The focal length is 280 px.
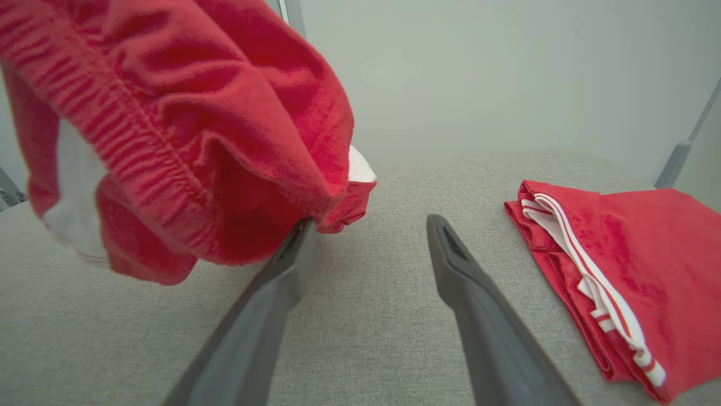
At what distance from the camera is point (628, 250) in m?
0.208

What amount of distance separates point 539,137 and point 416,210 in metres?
0.579

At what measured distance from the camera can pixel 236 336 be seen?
61mm

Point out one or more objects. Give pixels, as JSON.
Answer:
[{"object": "garment", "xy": [186, 124]}]

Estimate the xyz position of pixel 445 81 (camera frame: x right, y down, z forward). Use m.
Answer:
(0.200, -0.276, 0.637)

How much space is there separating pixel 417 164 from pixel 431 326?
0.268m

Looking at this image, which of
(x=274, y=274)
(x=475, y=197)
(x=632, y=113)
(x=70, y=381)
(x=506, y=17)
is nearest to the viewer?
(x=274, y=274)

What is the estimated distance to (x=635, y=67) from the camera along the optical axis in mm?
595

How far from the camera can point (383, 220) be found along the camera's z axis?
0.300 metres

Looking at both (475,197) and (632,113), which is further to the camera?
(632,113)

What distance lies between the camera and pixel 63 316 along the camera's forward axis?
0.233 m

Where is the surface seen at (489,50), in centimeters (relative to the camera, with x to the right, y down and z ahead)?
(28.3, -32.8, 59.7)

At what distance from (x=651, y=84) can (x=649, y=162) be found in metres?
0.219

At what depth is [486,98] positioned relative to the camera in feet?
2.141

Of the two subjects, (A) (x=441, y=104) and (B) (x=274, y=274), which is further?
(A) (x=441, y=104)

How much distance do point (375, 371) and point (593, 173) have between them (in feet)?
1.247

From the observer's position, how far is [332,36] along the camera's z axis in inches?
23.58

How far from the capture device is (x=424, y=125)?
695 millimetres
